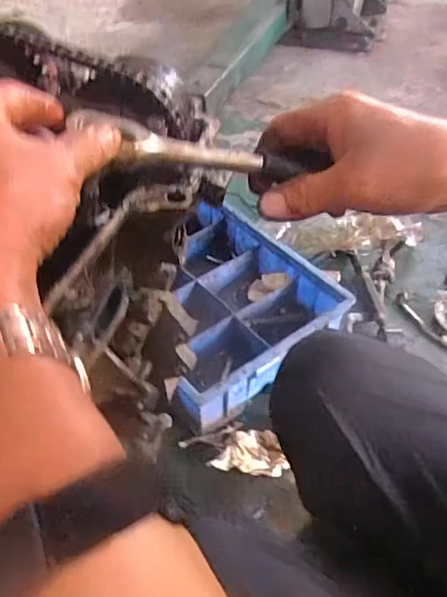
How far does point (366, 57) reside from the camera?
1790mm

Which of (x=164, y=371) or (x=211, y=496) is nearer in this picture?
(x=211, y=496)

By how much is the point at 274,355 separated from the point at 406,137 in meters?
0.514

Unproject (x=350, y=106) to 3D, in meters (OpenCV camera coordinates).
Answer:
(0.069, -0.104, 0.298)

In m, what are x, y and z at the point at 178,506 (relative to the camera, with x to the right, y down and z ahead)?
(-0.061, 0.276, 0.708)

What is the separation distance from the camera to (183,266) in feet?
2.824

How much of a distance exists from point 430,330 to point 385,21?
4.502ft

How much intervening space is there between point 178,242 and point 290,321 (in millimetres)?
228

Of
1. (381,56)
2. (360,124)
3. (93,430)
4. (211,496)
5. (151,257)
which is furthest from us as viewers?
(381,56)

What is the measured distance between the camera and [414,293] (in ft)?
3.261

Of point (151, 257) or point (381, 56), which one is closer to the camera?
point (151, 257)

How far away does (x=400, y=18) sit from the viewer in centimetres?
189.9

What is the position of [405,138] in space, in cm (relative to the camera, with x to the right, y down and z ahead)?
(9.5, -8.4, 29.0)

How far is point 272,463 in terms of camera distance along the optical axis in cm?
75.4

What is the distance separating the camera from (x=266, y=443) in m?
0.776

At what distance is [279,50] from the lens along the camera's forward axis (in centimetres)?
166.7

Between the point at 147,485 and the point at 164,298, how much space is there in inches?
11.51

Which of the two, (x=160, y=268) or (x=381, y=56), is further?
(x=381, y=56)

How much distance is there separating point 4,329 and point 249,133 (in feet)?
4.344

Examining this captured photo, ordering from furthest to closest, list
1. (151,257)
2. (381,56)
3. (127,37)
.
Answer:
(127,37) > (381,56) > (151,257)

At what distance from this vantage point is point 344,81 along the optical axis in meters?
1.797

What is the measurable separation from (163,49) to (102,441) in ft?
6.329

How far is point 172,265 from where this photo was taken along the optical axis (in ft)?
2.805
